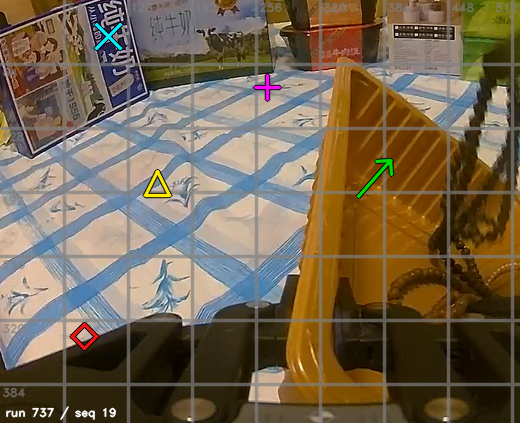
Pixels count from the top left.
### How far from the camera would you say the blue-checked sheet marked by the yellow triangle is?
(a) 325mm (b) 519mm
b

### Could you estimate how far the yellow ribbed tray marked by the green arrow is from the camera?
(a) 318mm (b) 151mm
a

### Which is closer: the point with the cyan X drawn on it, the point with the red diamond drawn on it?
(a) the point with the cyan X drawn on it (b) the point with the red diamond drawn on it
b

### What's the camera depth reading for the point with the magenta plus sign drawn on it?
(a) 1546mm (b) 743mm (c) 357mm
b

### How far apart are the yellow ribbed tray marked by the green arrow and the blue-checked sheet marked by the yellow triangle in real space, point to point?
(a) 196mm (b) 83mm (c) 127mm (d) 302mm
d

